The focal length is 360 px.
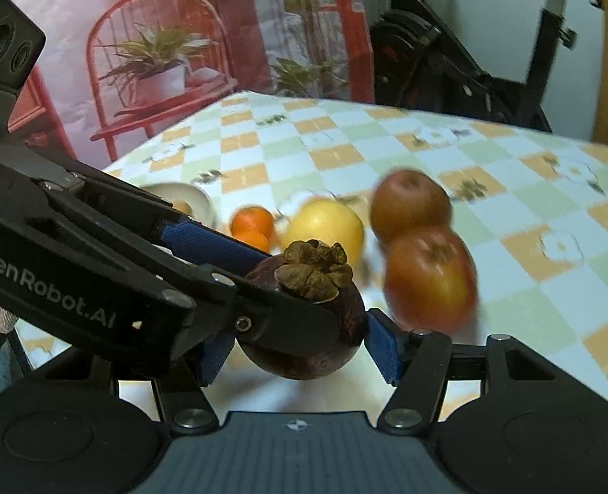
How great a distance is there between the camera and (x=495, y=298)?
0.21 meters

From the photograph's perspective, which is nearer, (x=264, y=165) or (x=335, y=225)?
(x=335, y=225)

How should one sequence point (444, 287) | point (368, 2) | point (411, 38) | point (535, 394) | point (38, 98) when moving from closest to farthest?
point (535, 394)
point (444, 287)
point (38, 98)
point (411, 38)
point (368, 2)

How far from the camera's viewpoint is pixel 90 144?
0.84 m

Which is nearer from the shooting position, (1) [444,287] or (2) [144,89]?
(1) [444,287]

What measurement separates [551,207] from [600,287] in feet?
0.33

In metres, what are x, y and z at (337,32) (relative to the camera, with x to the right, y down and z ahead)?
(0.112, -0.694, 1.009)

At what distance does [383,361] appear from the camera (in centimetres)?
11.2

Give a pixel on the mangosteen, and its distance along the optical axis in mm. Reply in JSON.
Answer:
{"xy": [350, 316], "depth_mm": 130}

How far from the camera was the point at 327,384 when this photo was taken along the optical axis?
19.5 cm

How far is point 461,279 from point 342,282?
0.08 m

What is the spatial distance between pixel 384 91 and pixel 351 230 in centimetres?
119.4

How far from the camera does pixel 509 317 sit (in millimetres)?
202

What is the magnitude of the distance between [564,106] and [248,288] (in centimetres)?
126.3

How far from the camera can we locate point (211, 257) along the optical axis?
6.71 inches

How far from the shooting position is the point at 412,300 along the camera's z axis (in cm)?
18.3

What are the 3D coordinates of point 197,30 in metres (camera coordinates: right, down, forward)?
(-0.292, -0.593, 0.823)

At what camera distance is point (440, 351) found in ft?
0.29
